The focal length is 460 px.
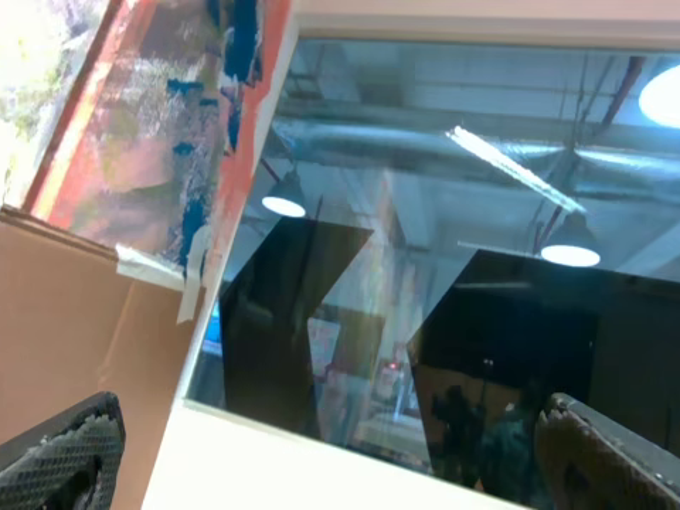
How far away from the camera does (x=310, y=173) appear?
3.248 feet

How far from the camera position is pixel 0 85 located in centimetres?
49.1

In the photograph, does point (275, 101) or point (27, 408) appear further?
point (275, 101)

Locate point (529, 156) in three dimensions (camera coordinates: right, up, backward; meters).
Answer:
(0.364, 0.190, -0.894)

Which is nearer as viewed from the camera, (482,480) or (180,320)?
(482,480)

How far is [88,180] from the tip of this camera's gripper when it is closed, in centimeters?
64.0

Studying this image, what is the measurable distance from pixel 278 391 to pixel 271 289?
0.203 m

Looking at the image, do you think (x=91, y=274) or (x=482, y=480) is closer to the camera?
(x=91, y=274)

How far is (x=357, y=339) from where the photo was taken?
0.879 metres

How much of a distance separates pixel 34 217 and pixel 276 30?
0.688m

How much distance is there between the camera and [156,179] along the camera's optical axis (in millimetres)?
743

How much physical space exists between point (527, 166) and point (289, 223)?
1.590ft

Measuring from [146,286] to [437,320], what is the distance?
0.515 m

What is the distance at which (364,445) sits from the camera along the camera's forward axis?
0.829 metres

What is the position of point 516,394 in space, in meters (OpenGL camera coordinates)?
(0.302, -0.240, -0.796)

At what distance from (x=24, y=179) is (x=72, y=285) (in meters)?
0.156

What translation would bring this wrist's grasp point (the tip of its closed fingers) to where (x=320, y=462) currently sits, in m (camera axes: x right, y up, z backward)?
(-0.031, -0.336, -0.720)

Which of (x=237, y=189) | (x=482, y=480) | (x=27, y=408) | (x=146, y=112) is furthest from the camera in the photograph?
(x=237, y=189)

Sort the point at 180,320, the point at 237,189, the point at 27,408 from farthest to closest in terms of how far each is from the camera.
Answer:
the point at 237,189, the point at 180,320, the point at 27,408

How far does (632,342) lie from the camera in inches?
30.72

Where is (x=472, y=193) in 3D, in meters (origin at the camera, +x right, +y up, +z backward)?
(0.256, 0.119, -0.899)

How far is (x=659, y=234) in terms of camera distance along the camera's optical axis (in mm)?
815

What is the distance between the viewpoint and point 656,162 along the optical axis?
2.767ft

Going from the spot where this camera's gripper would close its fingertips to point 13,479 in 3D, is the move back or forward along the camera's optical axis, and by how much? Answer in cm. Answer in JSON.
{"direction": "back", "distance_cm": 3.2}

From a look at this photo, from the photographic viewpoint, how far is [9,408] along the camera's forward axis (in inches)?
21.89

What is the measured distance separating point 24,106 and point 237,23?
47.9 cm

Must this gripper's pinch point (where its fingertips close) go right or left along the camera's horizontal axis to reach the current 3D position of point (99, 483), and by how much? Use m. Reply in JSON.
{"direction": "left", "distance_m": 0.042}
